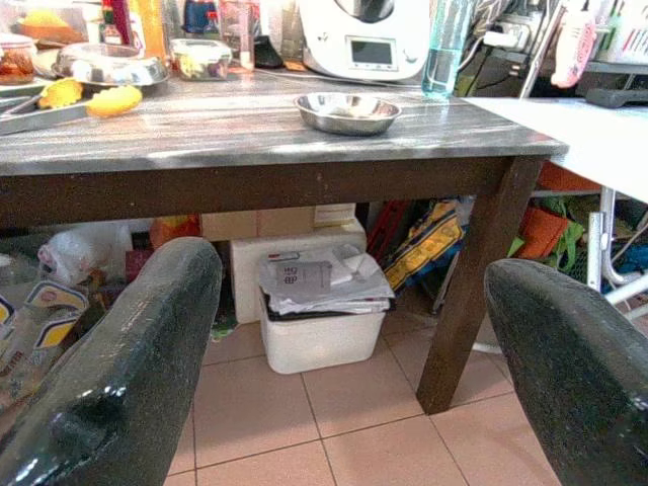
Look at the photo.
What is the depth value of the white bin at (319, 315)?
98.9 cm.
